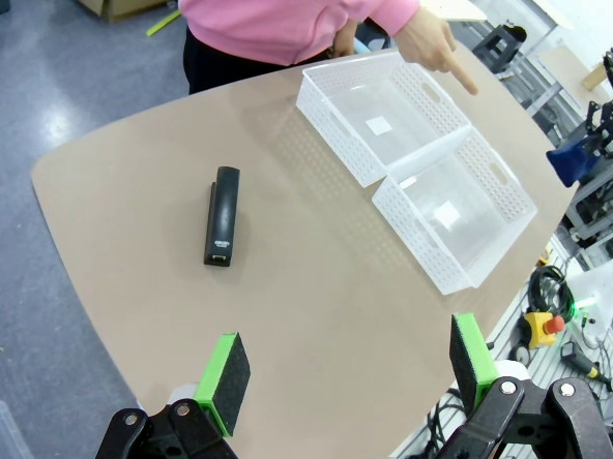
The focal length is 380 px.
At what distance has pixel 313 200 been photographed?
55.2 cm

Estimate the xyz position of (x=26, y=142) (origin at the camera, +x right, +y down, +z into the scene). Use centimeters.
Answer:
(-125.2, -39.0, 131.8)

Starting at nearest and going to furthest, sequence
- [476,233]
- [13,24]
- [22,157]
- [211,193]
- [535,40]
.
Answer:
[211,193] < [476,233] < [22,157] < [13,24] < [535,40]

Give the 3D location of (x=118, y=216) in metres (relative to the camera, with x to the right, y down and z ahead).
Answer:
(-0.239, -0.016, 0.438)

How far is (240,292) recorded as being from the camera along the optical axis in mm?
453

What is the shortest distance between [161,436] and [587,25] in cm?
391.1

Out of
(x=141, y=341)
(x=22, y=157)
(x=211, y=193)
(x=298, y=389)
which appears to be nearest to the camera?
(x=141, y=341)

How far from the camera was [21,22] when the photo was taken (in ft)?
5.217

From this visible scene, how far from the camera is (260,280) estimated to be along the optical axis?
46.9 cm

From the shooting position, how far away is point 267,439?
1.255 feet

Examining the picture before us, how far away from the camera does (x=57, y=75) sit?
1519 mm

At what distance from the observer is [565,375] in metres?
0.754

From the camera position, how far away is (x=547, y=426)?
7.8 cm

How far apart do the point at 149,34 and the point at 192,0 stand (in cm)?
156.5

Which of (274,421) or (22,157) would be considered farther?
(22,157)

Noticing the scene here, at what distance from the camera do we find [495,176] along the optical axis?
2.213 ft

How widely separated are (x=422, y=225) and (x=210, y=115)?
36.3cm

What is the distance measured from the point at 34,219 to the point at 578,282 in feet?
6.083

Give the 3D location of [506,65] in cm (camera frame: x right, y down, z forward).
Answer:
(189.2, -155.1, 296.8)

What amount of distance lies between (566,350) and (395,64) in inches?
32.15

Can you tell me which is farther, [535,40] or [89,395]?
[535,40]

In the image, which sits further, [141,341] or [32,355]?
[32,355]

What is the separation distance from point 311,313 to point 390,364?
5.15 inches
